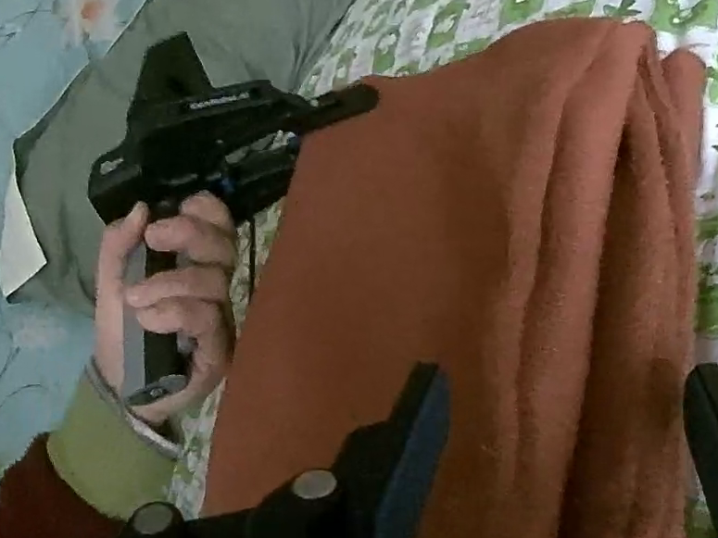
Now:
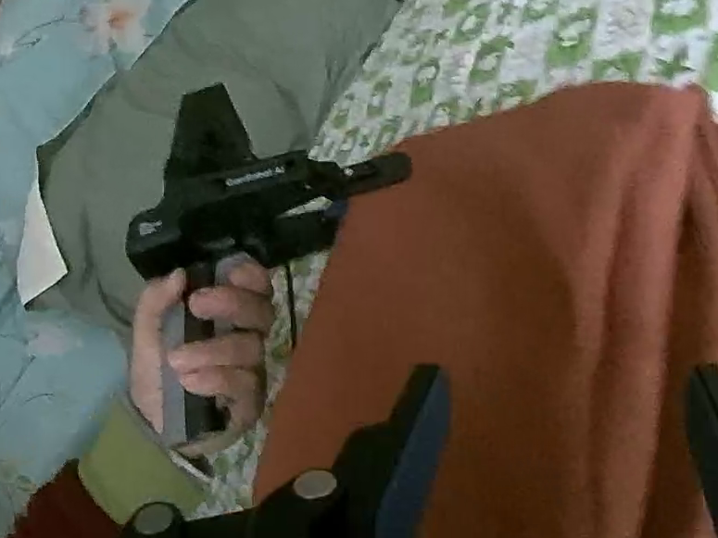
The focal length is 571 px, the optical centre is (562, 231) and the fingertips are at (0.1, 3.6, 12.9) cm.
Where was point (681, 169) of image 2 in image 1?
[622, 95]
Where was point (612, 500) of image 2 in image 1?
[543, 430]
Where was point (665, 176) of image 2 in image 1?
[606, 100]
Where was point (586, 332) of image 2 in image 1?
[521, 255]
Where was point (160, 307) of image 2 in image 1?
[121, 249]
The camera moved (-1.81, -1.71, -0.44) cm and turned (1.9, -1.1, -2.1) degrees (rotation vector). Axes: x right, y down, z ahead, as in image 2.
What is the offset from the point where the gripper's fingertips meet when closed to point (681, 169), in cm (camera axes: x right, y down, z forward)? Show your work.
Match in image 1: (622, 95)
Lens distortion: small
Without the rotation = (622, 95) rotated by (-1.9, 1.1, 2.1) degrees = (637, 117)
Disparity in y = 117 - 169 = -52 px
Pixels from centre = 117 - 231 = -114 px
Depth = (focal length * move down - pixels from centre * move ahead) / disparity = (571 * (-1.71) - (-114) * (-0.44)) / (-52) = (-976.41 - 50.16) / (-52) = -1026.57 / (-52) = 19.7 cm
Right of the camera = (x - centre x) * depth / focal length = (681 - 562) * 19.7 / 571 = 4.1 cm
Down from the camera = (y - centre y) * depth / focal length = (169 - 231) * 19.7 / 571 = -2.1 cm
Offset = (right, down, depth) - fingertips = (4.1, -2.1, 19.7) - (0.1, 3.6, 12.9) = (4.0, -5.7, 6.8) cm
Between the fingers? no
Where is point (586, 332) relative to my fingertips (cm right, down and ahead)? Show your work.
Match in image 1: (521, 255)
Lens distortion: small
Without the rotation = (521, 255) rotated by (-1.9, 1.1, 2.1) degrees = (531, 273)
Disparity in y = 273 - 332 = -59 px
Pixels from centre = 273 - 231 = 42 px
Depth = (focal length * move down - pixels from centre * move ahead) / disparity = (571 * (-1.71) - 42 * (-0.44)) / (-59) = (-976.41 - (-18.48)) / (-59) = -957.93 / (-59) = 16.2 cm
Right of the camera = (x - centre x) * depth / focal length = (586 - 562) * 16.2 / 571 = 0.7 cm
Down from the camera = (y - centre y) * depth / focal length = (332 - 231) * 16.2 / 571 = 2.9 cm
Offset = (right, down, depth) - fingertips = (0.7, 2.9, 16.2) - (0.1, 3.6, 12.9) = (0.6, -0.7, 3.3) cm
Between the fingers? no
